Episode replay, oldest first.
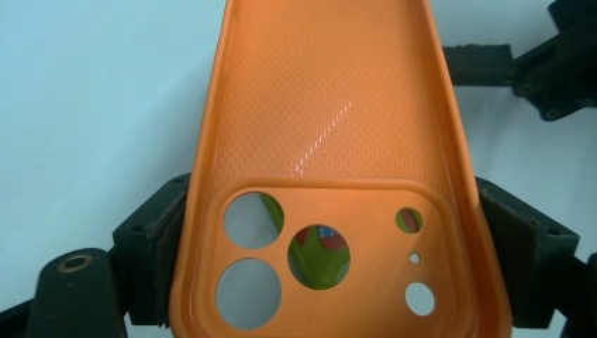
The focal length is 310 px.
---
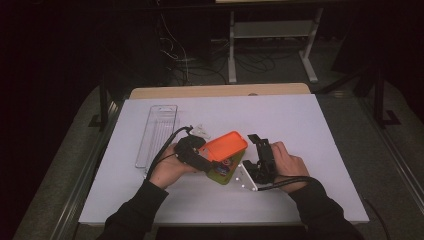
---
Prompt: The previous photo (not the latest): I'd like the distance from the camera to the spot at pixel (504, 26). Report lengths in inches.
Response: In camera coordinates, the spot at pixel (504, 26) has a depth of 9.9 inches.

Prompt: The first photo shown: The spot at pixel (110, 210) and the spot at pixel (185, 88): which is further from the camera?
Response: Of the spot at pixel (110, 210) and the spot at pixel (185, 88), the more distant from the viewpoint is the spot at pixel (185, 88).

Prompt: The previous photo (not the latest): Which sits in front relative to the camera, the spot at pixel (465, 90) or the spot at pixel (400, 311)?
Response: Between the spot at pixel (465, 90) and the spot at pixel (400, 311), the one that comes first in depth is the spot at pixel (400, 311).

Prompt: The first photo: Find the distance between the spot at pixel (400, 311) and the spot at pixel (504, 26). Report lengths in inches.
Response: Going straight from the spot at pixel (400, 311) to the spot at pixel (504, 26) covers 11.0 inches.

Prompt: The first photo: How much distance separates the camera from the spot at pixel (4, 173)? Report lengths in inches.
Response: The distance from the camera to the spot at pixel (4, 173) comes out to 6.7 inches.

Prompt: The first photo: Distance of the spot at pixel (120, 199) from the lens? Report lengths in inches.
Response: The range from the camera to the spot at pixel (120, 199) is 6.7 inches.

